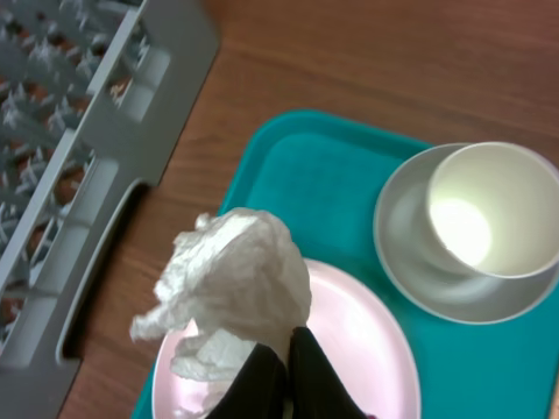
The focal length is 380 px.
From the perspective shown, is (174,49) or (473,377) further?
(174,49)

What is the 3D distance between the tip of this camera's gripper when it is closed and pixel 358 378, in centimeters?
20.3

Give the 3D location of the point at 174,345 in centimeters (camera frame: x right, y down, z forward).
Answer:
(-7.7, 10.0, 28.0)

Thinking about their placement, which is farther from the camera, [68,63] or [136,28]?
[68,63]

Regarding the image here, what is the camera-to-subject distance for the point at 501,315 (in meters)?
0.229

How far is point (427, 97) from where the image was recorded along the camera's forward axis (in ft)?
1.055

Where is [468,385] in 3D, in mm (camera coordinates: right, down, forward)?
(134, 125, 264)

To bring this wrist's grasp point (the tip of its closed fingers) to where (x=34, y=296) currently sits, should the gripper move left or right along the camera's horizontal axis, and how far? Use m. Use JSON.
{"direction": "left", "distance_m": 0.164}

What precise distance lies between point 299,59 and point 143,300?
0.253m

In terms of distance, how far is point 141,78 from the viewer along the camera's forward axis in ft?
0.920

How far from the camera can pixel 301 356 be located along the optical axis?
75 mm

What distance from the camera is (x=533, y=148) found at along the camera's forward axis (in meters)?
0.299

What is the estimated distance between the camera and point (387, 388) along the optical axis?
0.858 ft

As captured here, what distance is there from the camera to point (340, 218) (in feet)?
0.999

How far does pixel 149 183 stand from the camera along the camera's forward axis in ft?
1.061

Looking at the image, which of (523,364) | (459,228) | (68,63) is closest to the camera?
(459,228)

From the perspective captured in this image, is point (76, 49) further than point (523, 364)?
Yes

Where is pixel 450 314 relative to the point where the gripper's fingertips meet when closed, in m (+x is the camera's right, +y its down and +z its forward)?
(0.107, 0.032, 0.142)

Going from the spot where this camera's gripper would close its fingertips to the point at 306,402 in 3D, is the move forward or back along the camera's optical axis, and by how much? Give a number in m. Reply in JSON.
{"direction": "back", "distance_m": 0.035}

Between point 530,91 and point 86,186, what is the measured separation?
360 millimetres

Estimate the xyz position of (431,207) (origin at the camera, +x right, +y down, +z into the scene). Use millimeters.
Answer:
(84, -1, 206)

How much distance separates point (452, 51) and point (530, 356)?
0.833 ft

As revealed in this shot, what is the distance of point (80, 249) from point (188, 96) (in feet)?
0.515

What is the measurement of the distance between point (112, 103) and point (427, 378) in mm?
295

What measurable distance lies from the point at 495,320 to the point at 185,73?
0.298 meters

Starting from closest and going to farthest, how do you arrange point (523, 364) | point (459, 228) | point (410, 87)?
point (459, 228) → point (523, 364) → point (410, 87)

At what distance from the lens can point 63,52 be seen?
0.365 m
